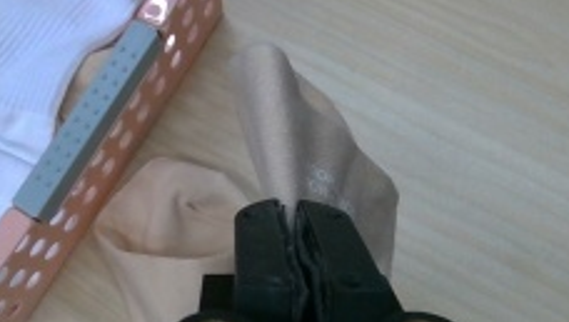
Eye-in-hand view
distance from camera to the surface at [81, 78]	260 mm.
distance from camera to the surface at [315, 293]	83 mm.
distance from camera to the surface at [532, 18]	287 mm.
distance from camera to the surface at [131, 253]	223 mm.
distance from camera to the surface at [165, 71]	253 mm.
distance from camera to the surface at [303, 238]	101 mm.
